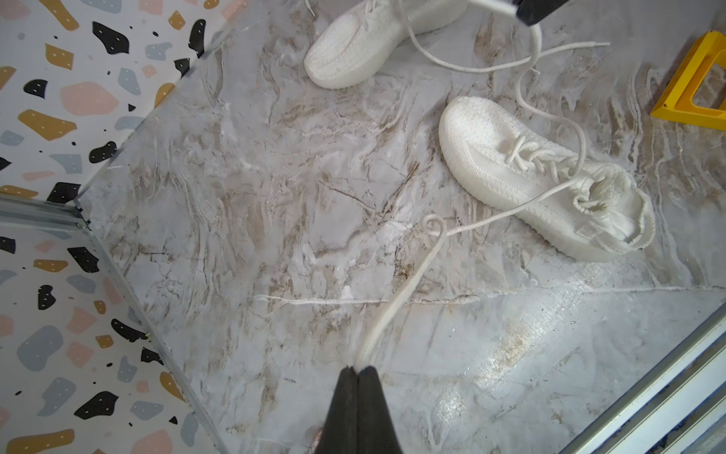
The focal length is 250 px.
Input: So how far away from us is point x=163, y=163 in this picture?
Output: roughly 0.413 meters
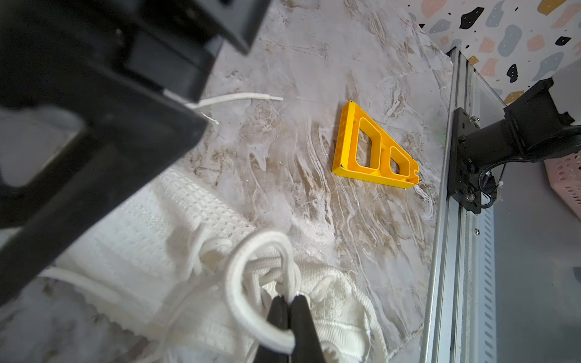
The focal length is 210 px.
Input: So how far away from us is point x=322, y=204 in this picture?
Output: roughly 0.223 meters
